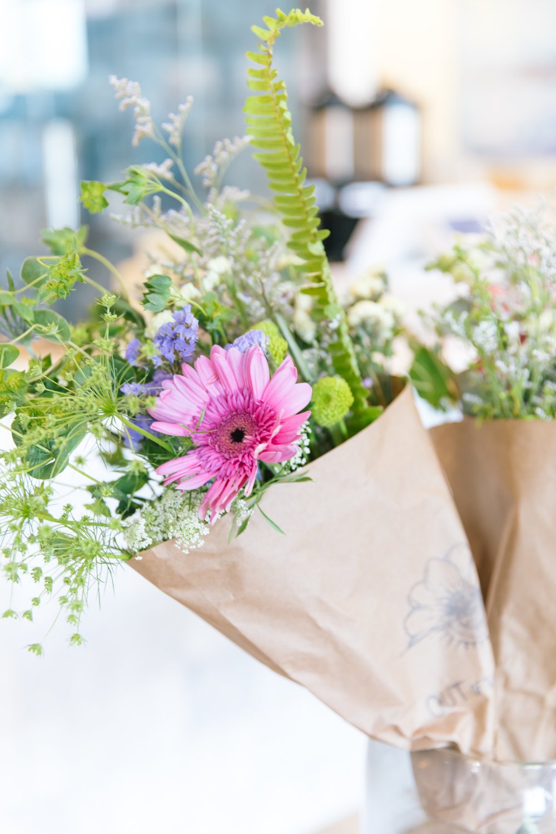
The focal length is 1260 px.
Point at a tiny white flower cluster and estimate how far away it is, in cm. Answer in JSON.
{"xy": [168, 522], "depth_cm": 72.2}
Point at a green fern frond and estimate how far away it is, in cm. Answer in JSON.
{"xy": [297, 196], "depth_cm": 78.7}
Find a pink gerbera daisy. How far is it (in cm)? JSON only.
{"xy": [230, 422], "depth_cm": 70.8}
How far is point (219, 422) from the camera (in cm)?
70.9
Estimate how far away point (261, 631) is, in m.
0.787
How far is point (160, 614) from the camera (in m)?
1.048
